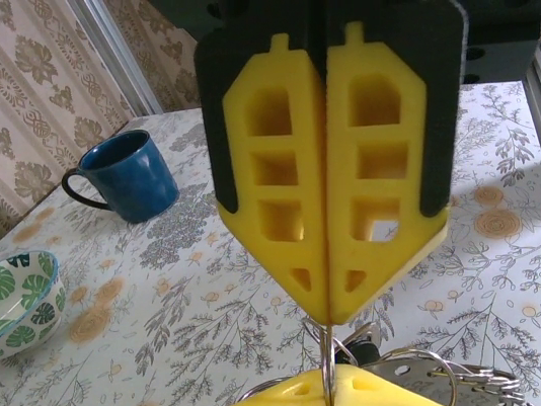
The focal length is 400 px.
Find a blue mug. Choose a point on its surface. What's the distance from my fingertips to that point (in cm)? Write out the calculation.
Where the fingertips would meet: pixel (332, 388), depth: about 9.4 cm
Blue mug: pixel (126, 167), depth: about 44.3 cm
Forward = object depth - fingertip depth = 44.3 - 9.4 = 34.9 cm
Right of the fingertips: about -22.6 cm
Down from the fingertips: about -12.0 cm
Total distance = sqrt(forward^2 + right^2 + down^2) = sqrt(34.9^2 + (-22.6)^2 + (-12.0)^2) = 43.3 cm
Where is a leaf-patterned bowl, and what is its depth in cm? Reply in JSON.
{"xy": [18, 303], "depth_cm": 41.0}
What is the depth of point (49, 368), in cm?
35.6
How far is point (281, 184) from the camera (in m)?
0.094
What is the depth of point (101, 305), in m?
0.402
